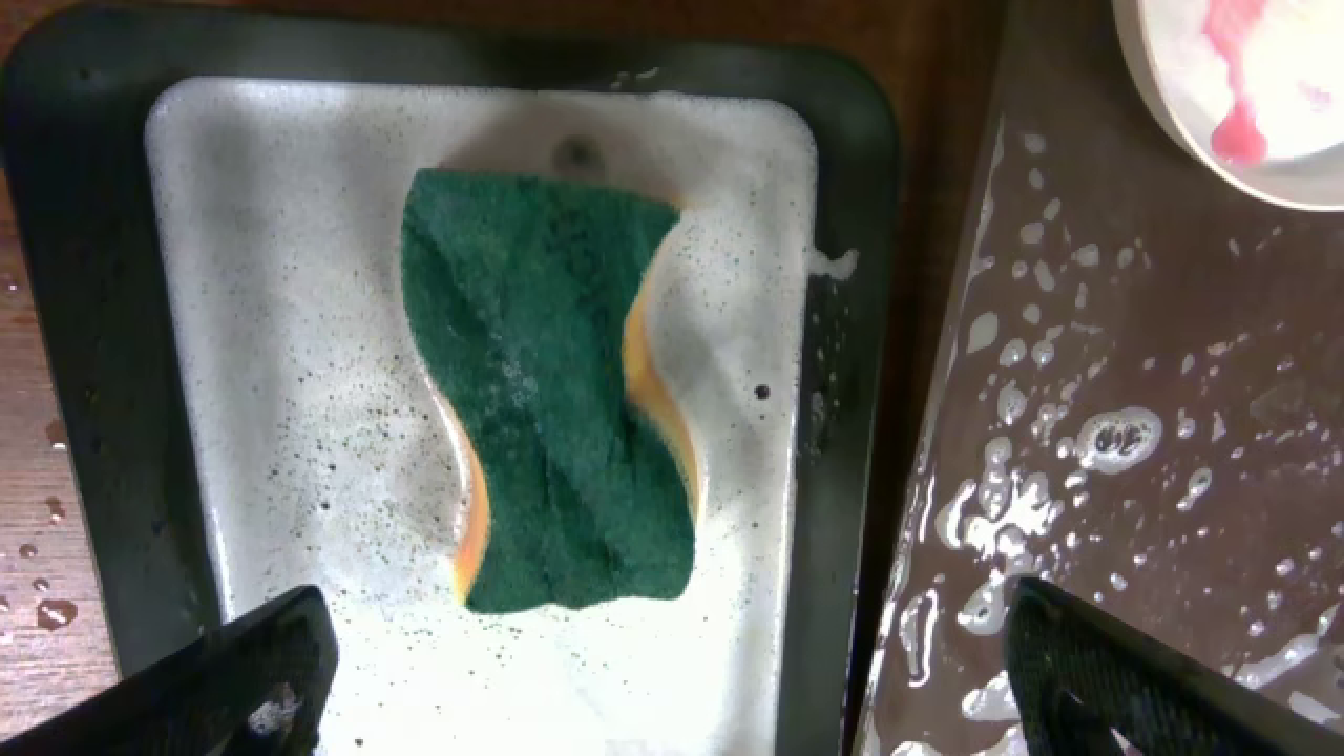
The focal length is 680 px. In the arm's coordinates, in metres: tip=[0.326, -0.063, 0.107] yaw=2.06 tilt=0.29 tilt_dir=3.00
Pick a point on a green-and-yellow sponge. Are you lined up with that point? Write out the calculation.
Green-and-yellow sponge: at (559, 389)
Spot straight below the gripper: (611, 430)
Offset right in the picture ≈ -0.014 m
Offset up in the picture ≈ 0.013 m
Picture right, in the arm's axes = (cos(yaw), sin(yaw)) = (cos(2.06), sin(2.06)) = (-0.470, 0.883)
Picture up, in the arm's axes = (-sin(yaw), cos(yaw)) = (-0.883, -0.470)
Move = offset right × picture right + offset up × picture up = -0.014 × (-0.470, 0.883) + 0.013 × (-0.883, -0.470) = (-0.005, -0.018) m
Goal = tip + move = (0.326, -0.063) + (-0.005, -0.018) = (0.321, -0.081) m
Distance to move = √((-0.005)² + (-0.018)²) = 0.019 m
Lined up (within 0.02 m)? 0.019 < 0.02, so yes
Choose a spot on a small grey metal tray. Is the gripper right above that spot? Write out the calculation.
Small grey metal tray: at (106, 127)
Spot straight below the gripper: (611, 430)
Offset right in the picture ≈ -0.122 m
Offset up in the picture ≈ 0.076 m
Picture right, in the arm's axes = (cos(yaw), sin(yaw)) = (cos(2.06), sin(2.06)) = (-0.470, 0.883)
Picture up, in the arm's axes = (-sin(yaw), cos(yaw)) = (-0.883, -0.470)
Move = offset right × picture right + offset up × picture up = -0.122 × (-0.470, 0.883) + 0.076 × (-0.883, -0.470) = (-0.010, -0.143) m
Goal = tip + move = (0.326, -0.063) + (-0.010, -0.143) = (0.316, -0.206) m
Distance to move = √((-0.010)² + (-0.143)²) = 0.143 m
Lined up (within 0.02 m)? 0.143 ≥ 0.02, so no
